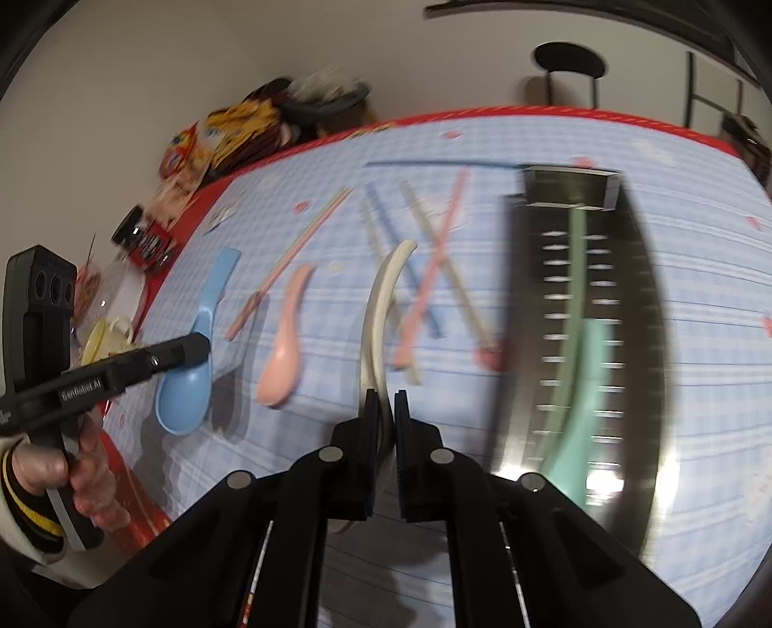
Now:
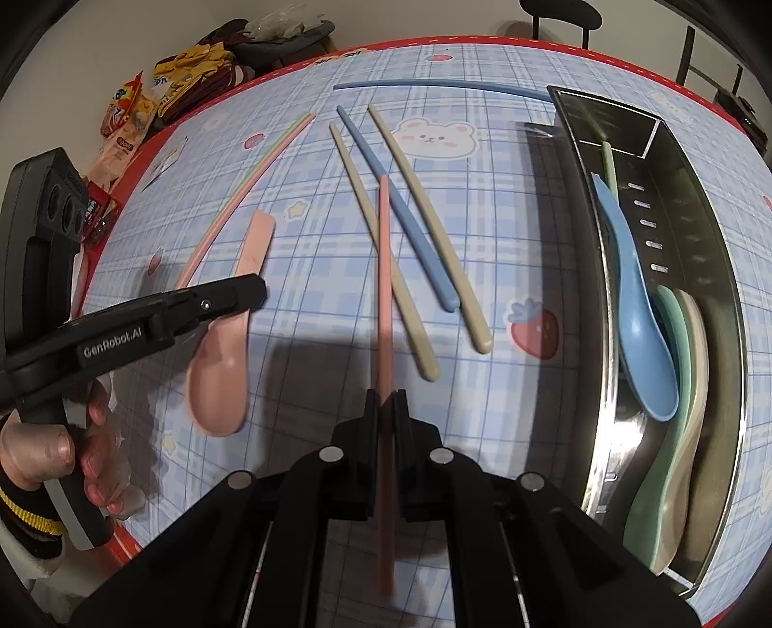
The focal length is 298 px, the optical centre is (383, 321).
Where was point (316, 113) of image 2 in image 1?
[352, 188]
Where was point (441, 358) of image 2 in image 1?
[425, 370]
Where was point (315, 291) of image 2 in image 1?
[345, 325]
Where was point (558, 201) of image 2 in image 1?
[526, 257]
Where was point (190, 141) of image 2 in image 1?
[246, 198]
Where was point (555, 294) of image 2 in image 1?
[513, 327]
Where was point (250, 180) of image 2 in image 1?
[301, 241]
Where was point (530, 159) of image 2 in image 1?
[508, 225]
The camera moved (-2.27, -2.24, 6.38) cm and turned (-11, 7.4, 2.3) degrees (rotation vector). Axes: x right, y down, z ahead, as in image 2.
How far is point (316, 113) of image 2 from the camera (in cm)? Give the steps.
Same point in image 1: (352, 188)
Lens distortion: too large to triangulate
Estimated depth: about 23.3 cm
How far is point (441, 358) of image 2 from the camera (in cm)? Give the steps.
Same point in image 1: (425, 370)
Lens distortion: small
With the camera's turn undone = (425, 370) rotated by (11, -7.4, -2.3) degrees = (387, 311)
Parallax in x = 387 - 441 = -54 px
Pixels from centre = 387 - 383 = 4 px
Depth = (focal length * move right - pixels from centre * move ahead) / parallax = (298 * (-2.27) - 4 * 6.38) / (-54) = (-676.46 - 25.52) / (-54) = -701.98 / (-54) = 13.0 cm
